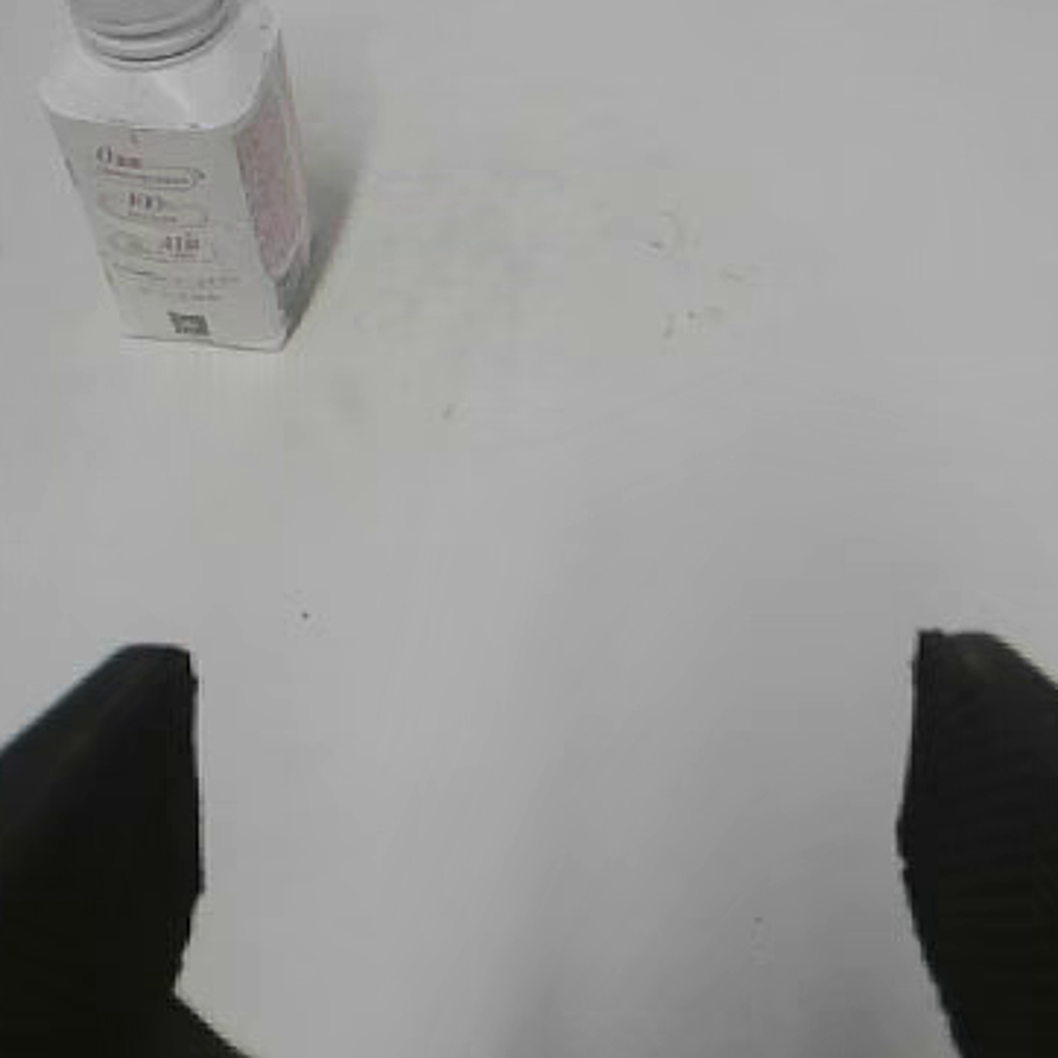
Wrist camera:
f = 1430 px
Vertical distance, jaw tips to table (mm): 224
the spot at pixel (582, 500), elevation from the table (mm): 0
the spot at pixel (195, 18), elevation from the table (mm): 109
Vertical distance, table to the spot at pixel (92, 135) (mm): 83
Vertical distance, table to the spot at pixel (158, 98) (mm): 93
